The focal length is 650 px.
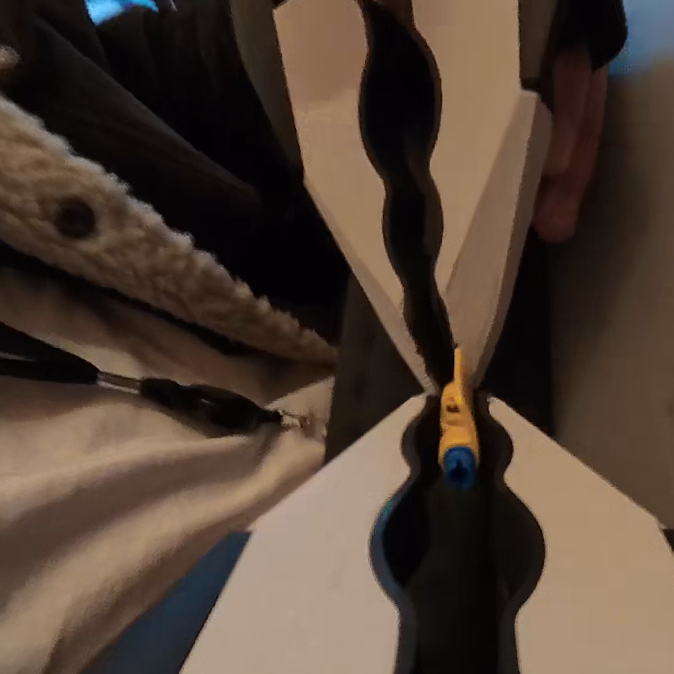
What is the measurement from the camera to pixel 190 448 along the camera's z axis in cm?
26.8

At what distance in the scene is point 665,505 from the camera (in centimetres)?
13.7

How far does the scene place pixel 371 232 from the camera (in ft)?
0.532

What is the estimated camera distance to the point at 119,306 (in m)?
0.311

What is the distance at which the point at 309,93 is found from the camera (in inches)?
6.98

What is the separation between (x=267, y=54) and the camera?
0.187 metres
